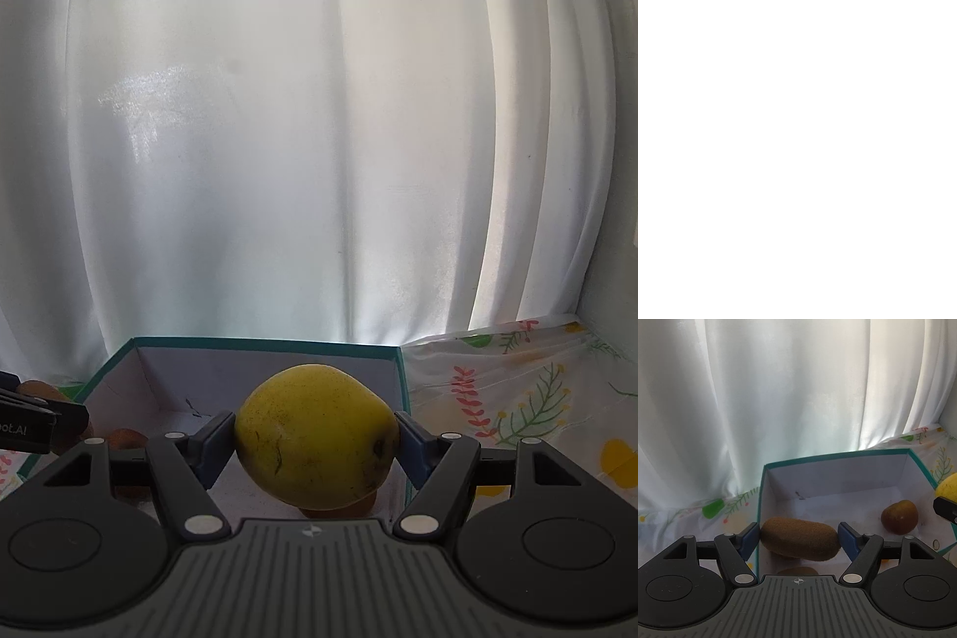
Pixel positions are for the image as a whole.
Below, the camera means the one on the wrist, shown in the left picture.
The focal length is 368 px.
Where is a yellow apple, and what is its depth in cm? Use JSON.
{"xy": [314, 442], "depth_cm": 10.6}
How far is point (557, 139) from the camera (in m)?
0.352
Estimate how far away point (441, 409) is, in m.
0.390
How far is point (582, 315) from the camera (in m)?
0.505
